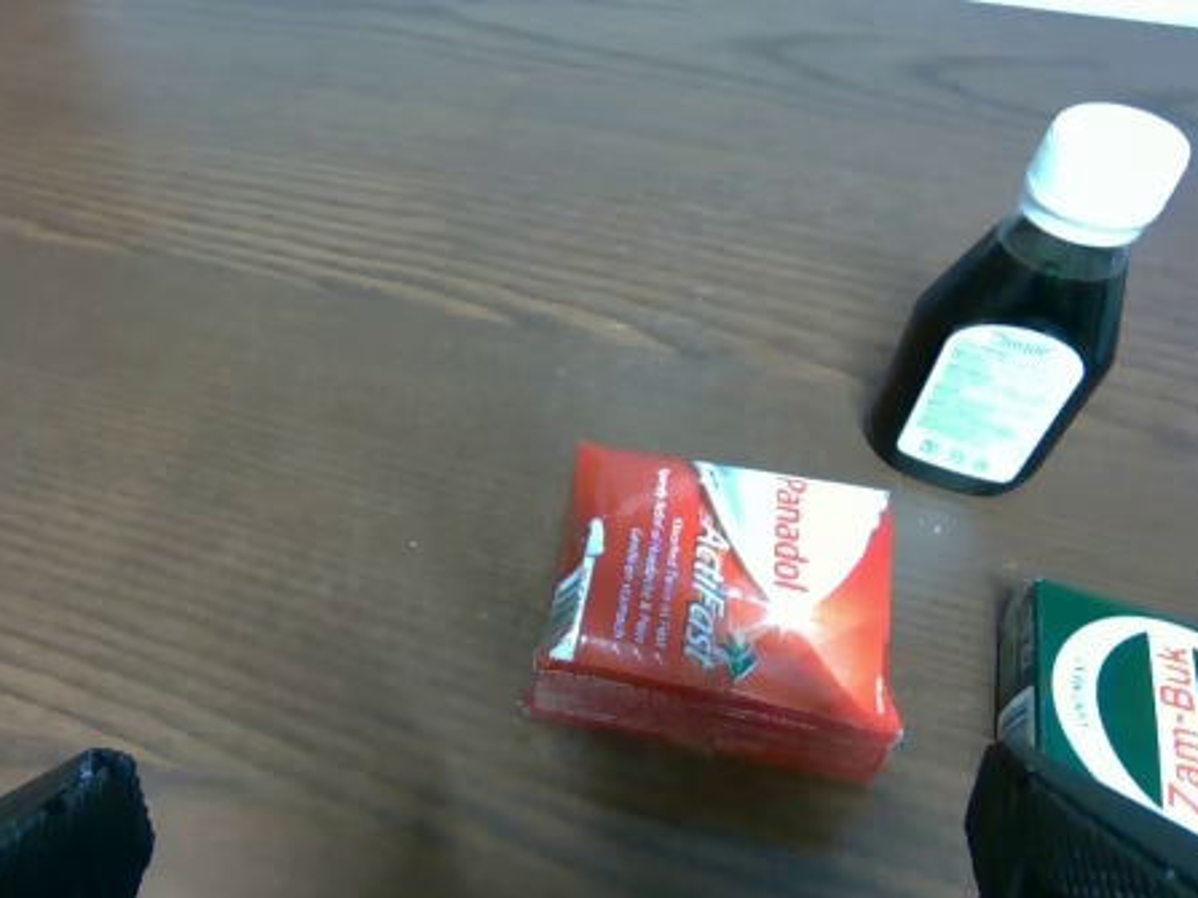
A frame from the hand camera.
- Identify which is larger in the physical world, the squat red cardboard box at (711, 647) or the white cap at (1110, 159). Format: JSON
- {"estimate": "squat red cardboard box"}
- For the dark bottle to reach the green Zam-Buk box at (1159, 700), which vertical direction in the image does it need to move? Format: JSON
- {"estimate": "down"}
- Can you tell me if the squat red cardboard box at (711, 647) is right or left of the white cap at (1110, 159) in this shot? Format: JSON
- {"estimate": "left"}
